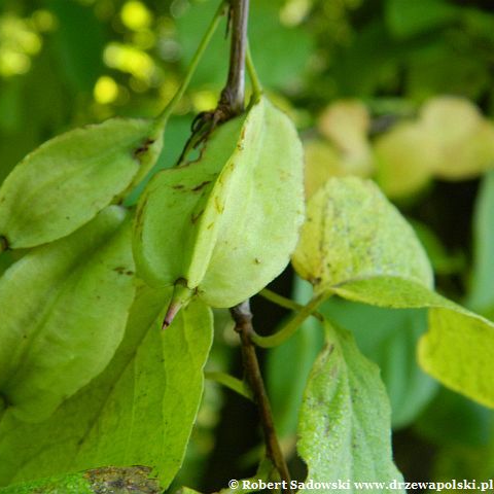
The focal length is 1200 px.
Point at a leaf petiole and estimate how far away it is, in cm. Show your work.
Position in the image: (291, 323)
Edge pixels: (259, 346), (330, 293)
Apparent size = √((330 − 259)² + (346 − 293)²) = 89 px
True size ≈ 1.5 cm
Distance = focal length × true size ÷ apparent size = 1200 × 1.5 ÷ 89 = 20.2 cm
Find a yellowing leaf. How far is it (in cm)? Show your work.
Position in the image: (347, 419)
Edge pixels: (328, 322), (355, 493)
Apparent size = √((355 − 328)² + (493 − 322)²) = 173 px
True size ≈ 2.8 cm
Distance = focal length × true size ÷ apparent size = 1200 × 2.8 ÷ 173 = 19.4 cm
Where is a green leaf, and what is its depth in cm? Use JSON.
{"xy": [119, 404], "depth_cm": 19.8}
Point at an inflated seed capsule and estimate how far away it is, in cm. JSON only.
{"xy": [53, 321], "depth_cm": 19.5}
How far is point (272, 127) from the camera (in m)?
0.196
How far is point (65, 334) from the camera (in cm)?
19.4
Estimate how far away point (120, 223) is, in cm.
20.0
